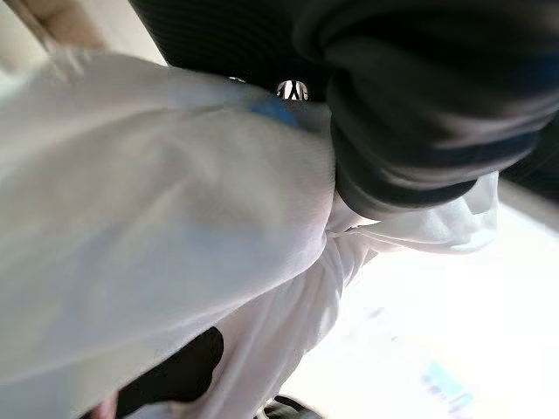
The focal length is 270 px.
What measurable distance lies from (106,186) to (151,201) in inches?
0.47

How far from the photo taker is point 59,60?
63 mm

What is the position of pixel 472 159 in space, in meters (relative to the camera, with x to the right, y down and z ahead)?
(0.038, -0.014, 0.056)

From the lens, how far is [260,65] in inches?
2.96

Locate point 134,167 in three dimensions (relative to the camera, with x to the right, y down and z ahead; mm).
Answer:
(-42, -17, 74)

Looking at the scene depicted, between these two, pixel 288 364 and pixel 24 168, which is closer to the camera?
pixel 24 168

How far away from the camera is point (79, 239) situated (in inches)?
2.80

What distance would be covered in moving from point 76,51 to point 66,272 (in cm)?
6.0

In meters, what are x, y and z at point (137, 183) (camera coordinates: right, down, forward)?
(-0.041, -0.012, 0.074)

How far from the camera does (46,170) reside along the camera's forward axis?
68 mm

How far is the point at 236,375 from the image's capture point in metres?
0.120

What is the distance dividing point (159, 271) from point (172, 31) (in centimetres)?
6.7

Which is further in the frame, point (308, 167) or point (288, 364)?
point (288, 364)

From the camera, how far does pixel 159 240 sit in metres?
0.077

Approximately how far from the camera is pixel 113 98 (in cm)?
7.1

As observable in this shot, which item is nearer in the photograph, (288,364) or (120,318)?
(120,318)

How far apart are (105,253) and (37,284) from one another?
0.016 m

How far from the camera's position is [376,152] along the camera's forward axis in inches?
2.54

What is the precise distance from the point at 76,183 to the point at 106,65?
32mm

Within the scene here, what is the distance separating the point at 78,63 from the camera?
0.069 meters

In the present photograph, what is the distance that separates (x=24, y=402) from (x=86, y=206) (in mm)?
50
